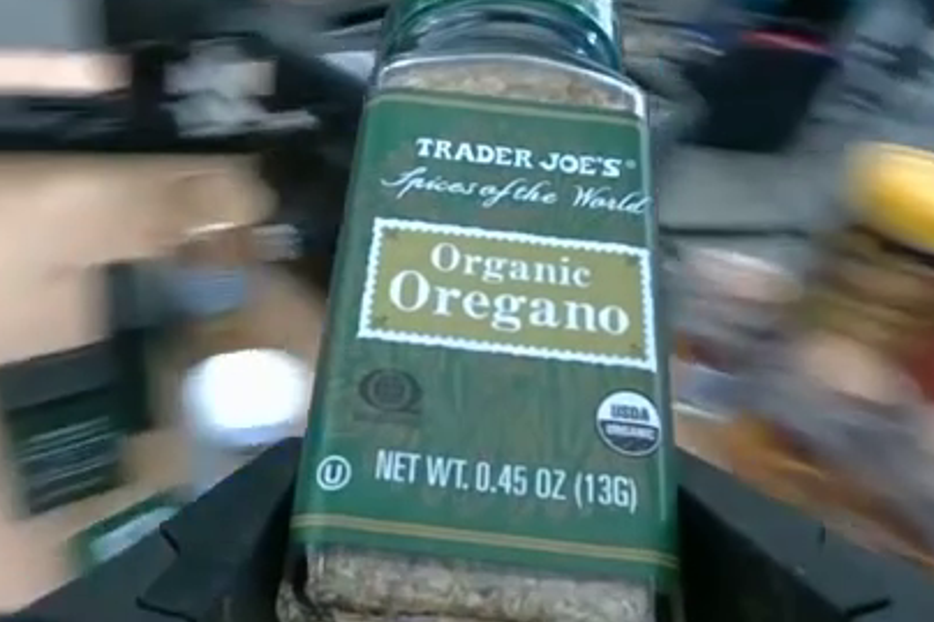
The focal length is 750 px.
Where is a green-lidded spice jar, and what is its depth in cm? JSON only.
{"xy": [484, 572], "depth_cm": 7.4}
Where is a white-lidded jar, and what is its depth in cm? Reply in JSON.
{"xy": [248, 389], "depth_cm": 32.4}
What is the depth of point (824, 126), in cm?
301.3
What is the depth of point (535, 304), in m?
0.087
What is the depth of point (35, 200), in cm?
56.3
